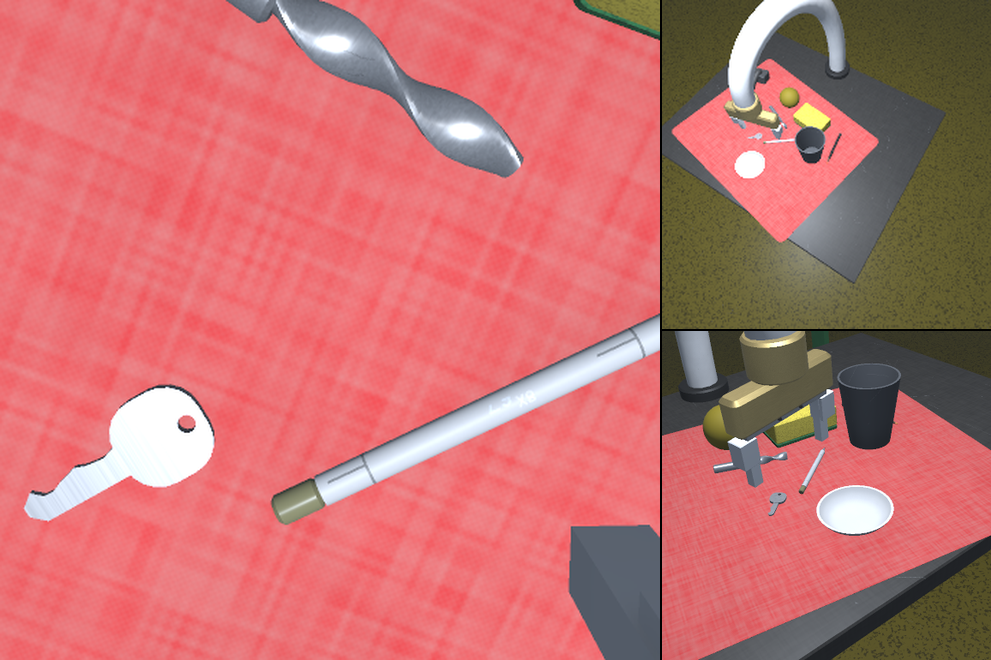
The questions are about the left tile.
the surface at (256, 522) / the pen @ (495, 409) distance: 5.9 centimetres
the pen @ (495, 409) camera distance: 20.4 centimetres
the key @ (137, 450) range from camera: 20.7 centimetres
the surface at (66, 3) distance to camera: 19.1 centimetres
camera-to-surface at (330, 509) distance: 21.5 centimetres
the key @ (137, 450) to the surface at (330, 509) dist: 4.5 centimetres
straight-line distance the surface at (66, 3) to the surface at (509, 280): 10.7 centimetres
